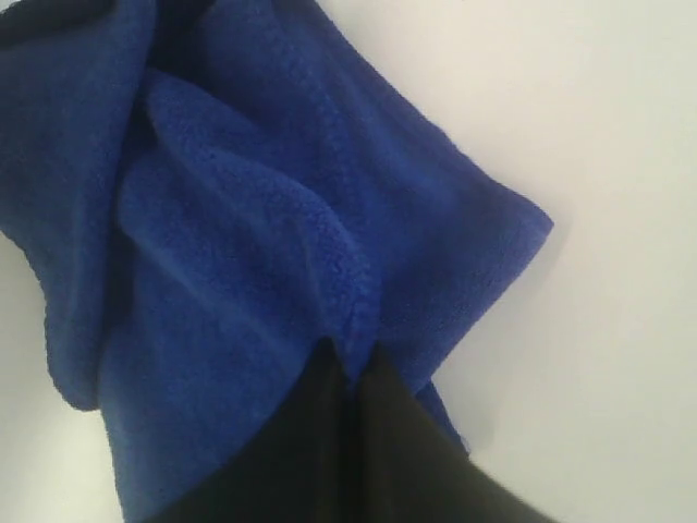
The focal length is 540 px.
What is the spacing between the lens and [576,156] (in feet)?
0.636

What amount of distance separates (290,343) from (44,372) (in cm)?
13.7

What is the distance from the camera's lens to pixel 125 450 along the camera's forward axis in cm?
18.2

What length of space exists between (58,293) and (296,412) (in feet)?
0.494

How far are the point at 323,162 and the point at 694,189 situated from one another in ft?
0.419

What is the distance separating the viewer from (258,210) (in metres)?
0.167

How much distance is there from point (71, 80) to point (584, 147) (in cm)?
18.3

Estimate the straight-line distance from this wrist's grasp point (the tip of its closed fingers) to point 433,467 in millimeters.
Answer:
51

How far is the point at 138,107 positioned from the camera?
0.190m

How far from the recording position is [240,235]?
0.172 m

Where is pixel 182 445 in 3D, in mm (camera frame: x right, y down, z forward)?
(-53, 67, 175)

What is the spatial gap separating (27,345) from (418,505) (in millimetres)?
228

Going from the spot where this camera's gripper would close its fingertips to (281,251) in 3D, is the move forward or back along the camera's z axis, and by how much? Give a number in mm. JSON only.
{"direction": "forward", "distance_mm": 44}

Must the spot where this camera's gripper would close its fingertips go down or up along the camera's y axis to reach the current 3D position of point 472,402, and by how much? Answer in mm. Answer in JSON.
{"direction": "down", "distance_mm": 28}

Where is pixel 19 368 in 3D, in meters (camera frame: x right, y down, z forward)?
(-0.143, 0.056, 0.235)

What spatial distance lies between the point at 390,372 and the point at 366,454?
0.079 feet

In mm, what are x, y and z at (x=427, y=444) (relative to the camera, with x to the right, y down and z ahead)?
(11, 29, 77)

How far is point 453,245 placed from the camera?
0.617 ft

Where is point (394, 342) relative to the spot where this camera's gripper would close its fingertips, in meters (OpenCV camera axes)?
(0.017, 0.003, 0.062)

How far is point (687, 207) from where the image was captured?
0.186 metres

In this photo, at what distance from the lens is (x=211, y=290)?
0.172 meters

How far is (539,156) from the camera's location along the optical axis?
196 millimetres
